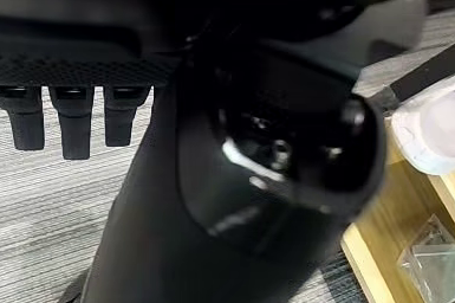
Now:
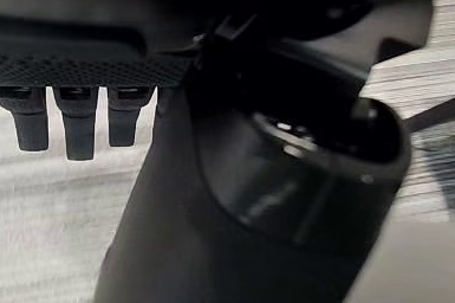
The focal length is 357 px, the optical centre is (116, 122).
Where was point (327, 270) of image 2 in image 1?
on the gripper
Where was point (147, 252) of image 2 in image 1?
on the gripper
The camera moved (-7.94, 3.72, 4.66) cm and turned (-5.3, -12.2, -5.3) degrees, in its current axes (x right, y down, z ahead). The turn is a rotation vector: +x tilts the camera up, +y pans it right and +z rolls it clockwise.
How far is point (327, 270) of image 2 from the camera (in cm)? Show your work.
Match in image 1: it moves with the camera, so can't triangulate
Depth ≈ 5.6 cm
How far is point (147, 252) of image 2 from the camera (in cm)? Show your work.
Match in image 1: it moves with the camera, so can't triangulate
Depth ≈ 7.3 cm
